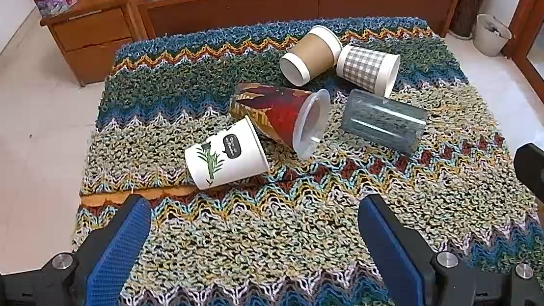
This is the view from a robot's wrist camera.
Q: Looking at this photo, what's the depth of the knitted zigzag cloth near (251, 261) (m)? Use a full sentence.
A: The knitted zigzag cloth near (251, 261) is at a depth of 0.309 metres.
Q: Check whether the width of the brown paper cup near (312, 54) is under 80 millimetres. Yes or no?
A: Yes
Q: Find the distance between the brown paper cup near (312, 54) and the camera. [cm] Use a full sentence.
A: From the viewpoint of this photo, the brown paper cup near (312, 54) is 43.1 centimetres away.
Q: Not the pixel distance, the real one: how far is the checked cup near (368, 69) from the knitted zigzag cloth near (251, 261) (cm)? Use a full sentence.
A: Going straight from the checked cup near (368, 69) to the knitted zigzag cloth near (251, 261) covers 30.0 centimetres.
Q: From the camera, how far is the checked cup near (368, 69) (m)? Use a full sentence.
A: Measured from the camera, the checked cup near (368, 69) is 0.407 metres away.
